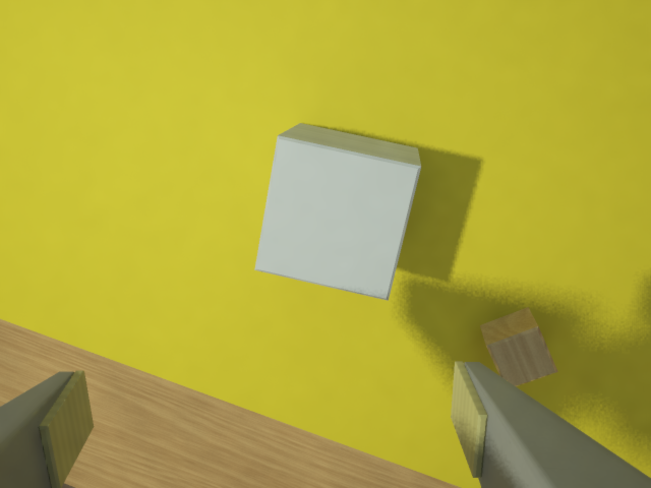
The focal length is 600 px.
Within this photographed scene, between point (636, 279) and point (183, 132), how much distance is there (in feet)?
0.729

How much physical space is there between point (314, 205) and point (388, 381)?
0.121 m

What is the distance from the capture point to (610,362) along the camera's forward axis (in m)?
0.290

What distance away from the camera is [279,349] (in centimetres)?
31.0

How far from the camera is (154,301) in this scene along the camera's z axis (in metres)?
0.311

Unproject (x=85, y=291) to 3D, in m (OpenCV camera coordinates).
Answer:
(-0.125, 0.025, 0.314)

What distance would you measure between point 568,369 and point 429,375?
0.220 feet

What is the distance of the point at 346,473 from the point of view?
32.7 centimetres

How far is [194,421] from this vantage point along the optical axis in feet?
1.080

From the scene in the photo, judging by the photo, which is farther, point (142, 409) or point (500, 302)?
point (142, 409)

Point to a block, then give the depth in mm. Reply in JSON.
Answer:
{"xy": [338, 209], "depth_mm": 229}

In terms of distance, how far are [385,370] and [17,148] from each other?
0.702 ft

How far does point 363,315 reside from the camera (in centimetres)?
29.9

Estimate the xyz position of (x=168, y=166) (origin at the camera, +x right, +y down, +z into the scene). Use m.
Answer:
(-0.076, -0.038, 0.289)

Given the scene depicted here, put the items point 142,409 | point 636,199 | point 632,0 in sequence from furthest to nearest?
point 142,409
point 636,199
point 632,0

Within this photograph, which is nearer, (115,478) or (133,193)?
(133,193)

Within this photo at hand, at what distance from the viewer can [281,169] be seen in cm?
22.7

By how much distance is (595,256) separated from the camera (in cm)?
27.7
